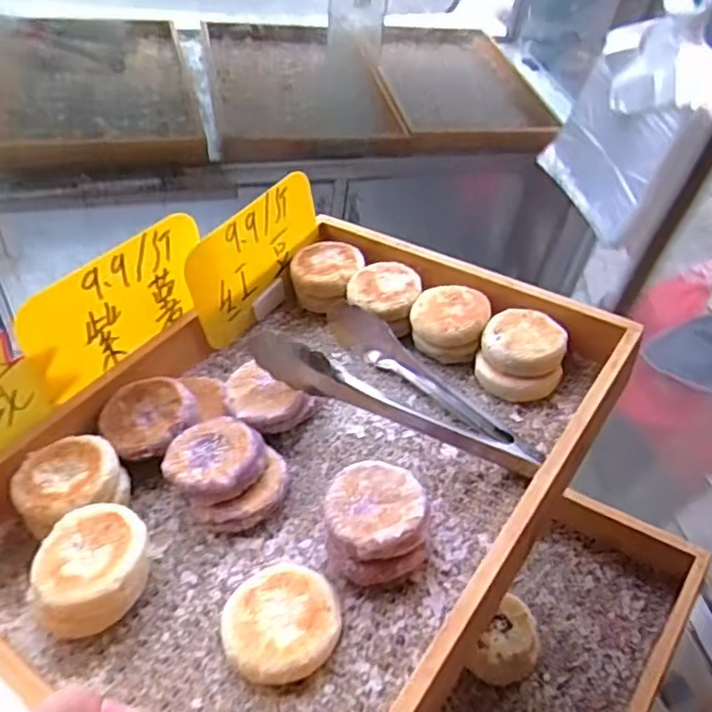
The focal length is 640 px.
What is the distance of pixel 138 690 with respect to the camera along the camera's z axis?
33.7cm

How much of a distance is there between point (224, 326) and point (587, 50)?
1.483 metres

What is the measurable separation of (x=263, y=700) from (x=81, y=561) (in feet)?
0.404

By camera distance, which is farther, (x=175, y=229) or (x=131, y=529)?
(x=175, y=229)

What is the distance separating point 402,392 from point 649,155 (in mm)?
830

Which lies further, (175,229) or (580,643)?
(580,643)

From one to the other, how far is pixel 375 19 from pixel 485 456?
1012 mm

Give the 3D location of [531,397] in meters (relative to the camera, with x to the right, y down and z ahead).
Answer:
(0.124, 0.030, 0.449)

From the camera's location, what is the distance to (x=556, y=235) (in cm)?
154.2

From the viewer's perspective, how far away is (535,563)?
1.832 ft

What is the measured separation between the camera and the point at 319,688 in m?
0.330

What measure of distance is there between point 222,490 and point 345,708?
139 millimetres

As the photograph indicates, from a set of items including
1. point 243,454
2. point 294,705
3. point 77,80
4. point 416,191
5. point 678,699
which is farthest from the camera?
point 416,191

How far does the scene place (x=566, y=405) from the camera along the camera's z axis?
0.444 meters

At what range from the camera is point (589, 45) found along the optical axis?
159.5cm

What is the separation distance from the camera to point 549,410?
44.7cm

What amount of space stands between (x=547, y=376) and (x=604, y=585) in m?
0.213

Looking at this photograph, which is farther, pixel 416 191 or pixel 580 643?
pixel 416 191

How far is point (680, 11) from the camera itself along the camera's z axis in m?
0.979

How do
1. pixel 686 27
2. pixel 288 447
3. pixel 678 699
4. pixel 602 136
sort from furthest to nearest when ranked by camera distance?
1. pixel 602 136
2. pixel 686 27
3. pixel 678 699
4. pixel 288 447

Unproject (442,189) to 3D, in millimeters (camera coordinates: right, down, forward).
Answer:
(258, -495, 1889)

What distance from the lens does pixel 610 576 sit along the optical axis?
0.536 meters

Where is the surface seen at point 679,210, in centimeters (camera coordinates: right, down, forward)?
(25.5, -11.4, 49.3)
